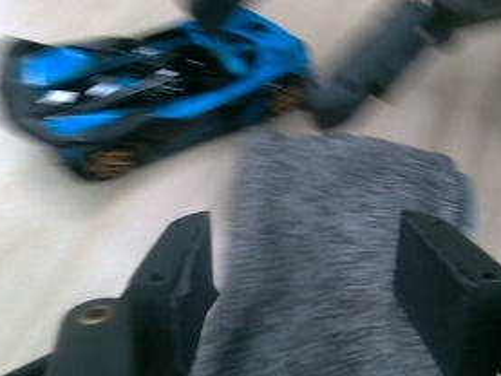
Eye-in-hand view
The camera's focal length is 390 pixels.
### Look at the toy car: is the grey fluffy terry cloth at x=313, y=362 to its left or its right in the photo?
right

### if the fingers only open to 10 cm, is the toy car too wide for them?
No.

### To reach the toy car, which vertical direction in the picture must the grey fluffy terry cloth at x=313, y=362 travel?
up

